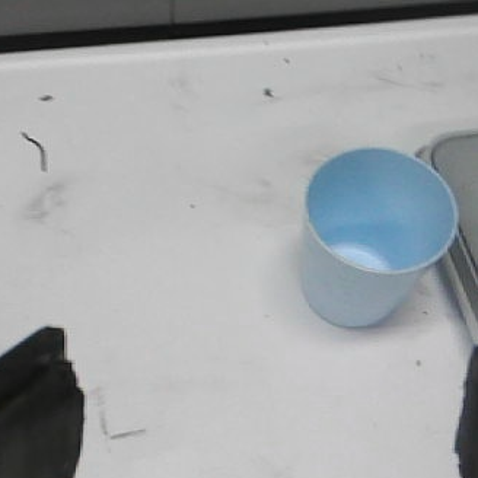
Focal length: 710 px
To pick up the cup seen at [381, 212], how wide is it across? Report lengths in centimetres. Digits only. 7.0
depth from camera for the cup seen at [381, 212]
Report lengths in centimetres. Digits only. 40.2
